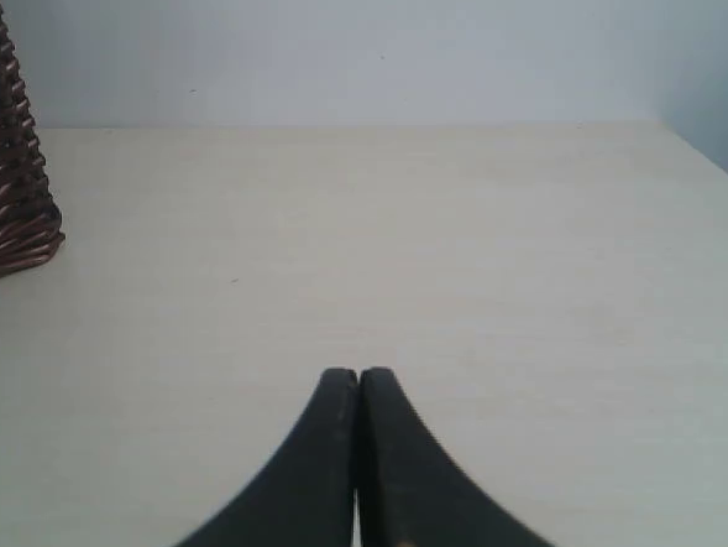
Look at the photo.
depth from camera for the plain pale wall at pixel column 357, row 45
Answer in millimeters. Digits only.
639

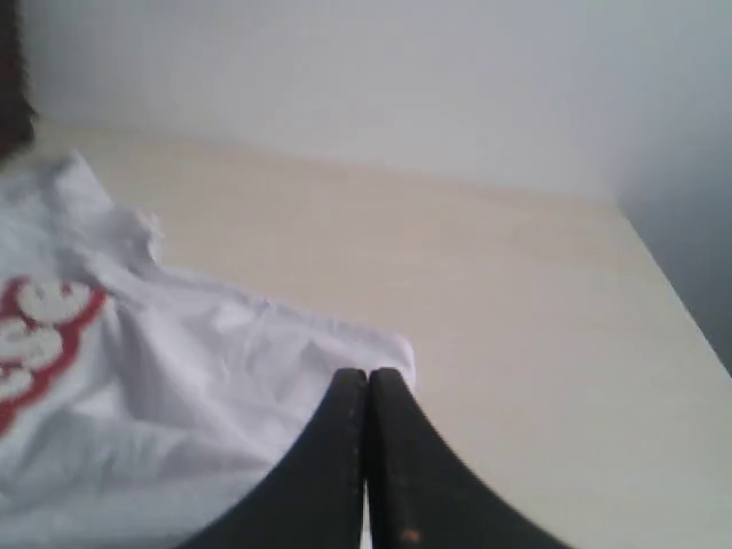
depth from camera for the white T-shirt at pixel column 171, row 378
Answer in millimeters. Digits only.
369

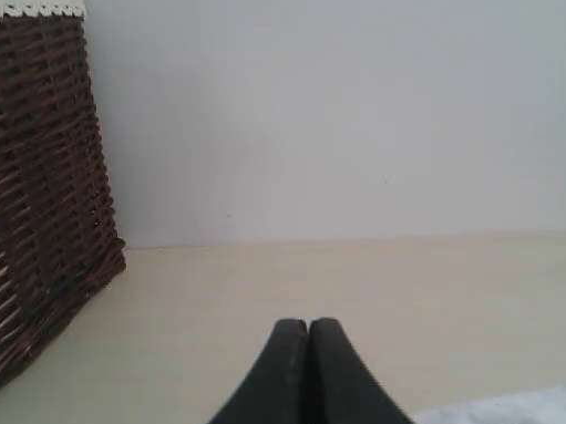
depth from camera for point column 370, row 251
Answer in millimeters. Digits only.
696

